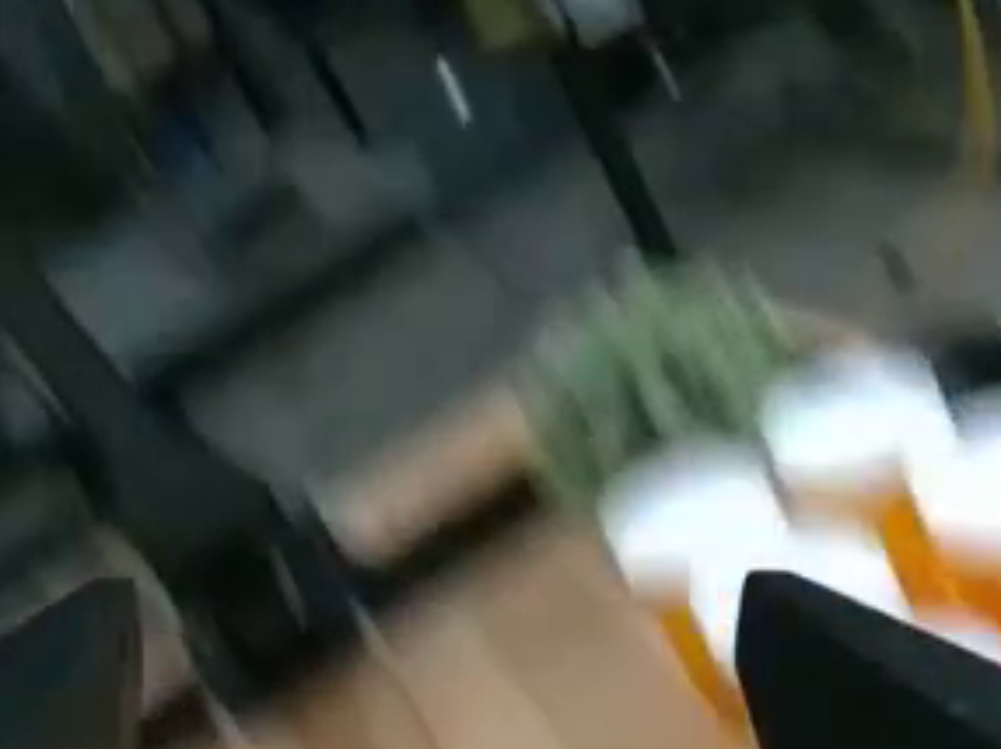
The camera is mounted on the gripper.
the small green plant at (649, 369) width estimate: 14.1 centimeters
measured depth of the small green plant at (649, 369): 57.8 centimeters
